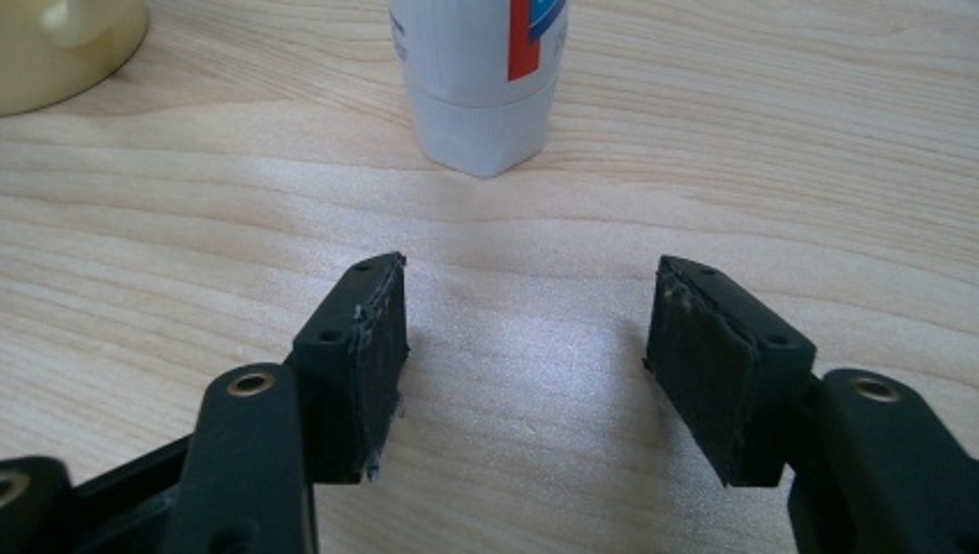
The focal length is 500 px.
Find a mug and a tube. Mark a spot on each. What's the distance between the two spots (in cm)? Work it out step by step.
Mug: at (56, 45), depth ≈ 13.3 cm
Tube: at (486, 79), depth ≈ 10.2 cm
Difference across the image ≈ 11.6 cm
Depth difference = 13.3 - 10.2 = 3.1 cm
Total distance = √(difference across the image² + depth difference²) = √(11.6² + 3.1²) = 12.0 cm
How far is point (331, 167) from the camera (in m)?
0.133
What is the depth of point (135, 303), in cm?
11.4
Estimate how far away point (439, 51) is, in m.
0.098
